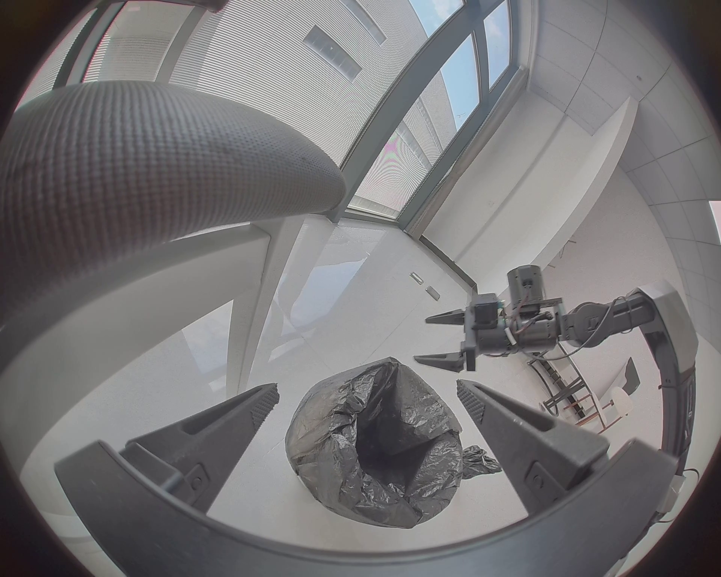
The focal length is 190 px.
From where the picture was taken, the surface at (349, 116) is about 2.9ft away.
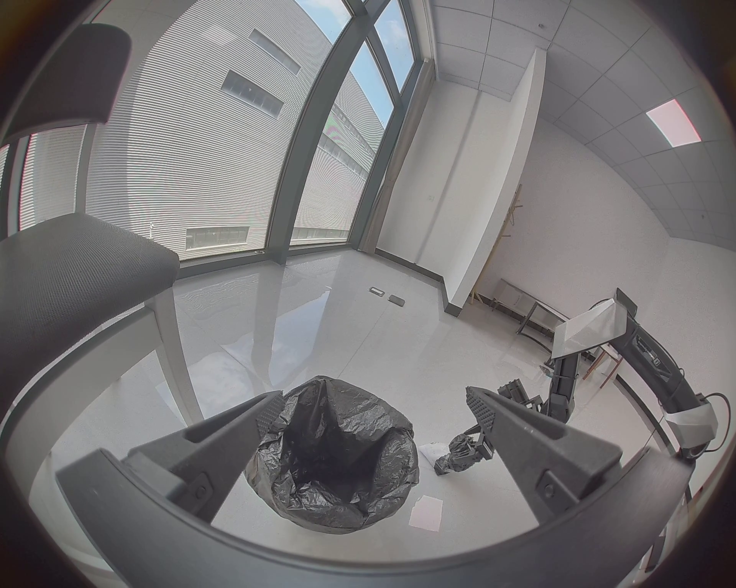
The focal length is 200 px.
From where the picture was taken, the surface at (418, 369) is about 2.8ft away.
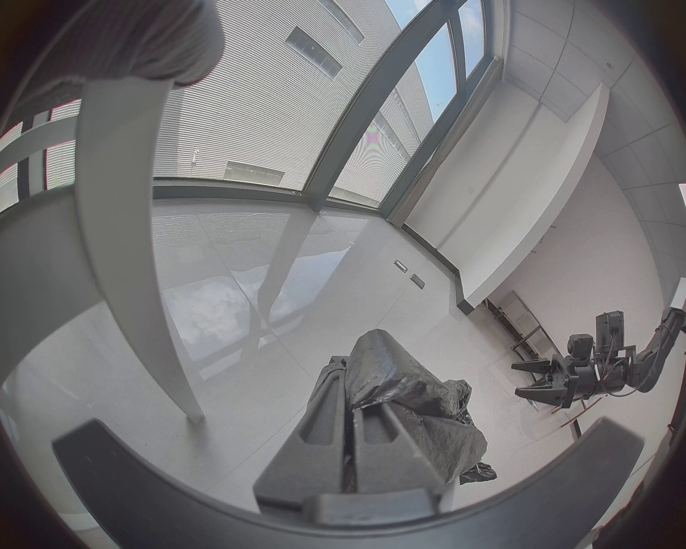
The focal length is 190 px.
From where the picture was taken, the surface at (479, 394) is about 2.2ft away.
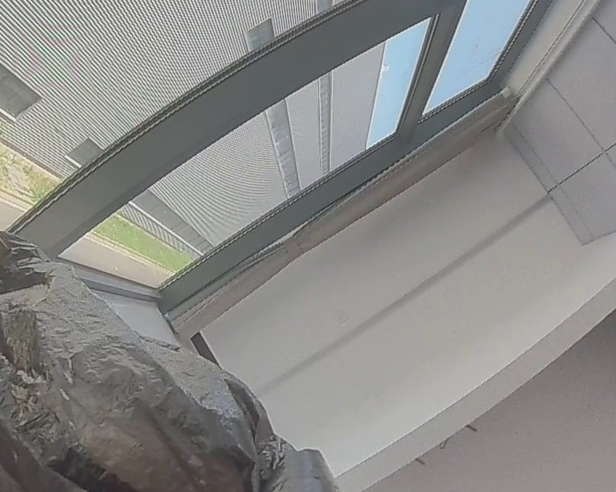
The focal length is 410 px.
From where the picture was taken, the surface at (141, 77) is about 3.6ft away.
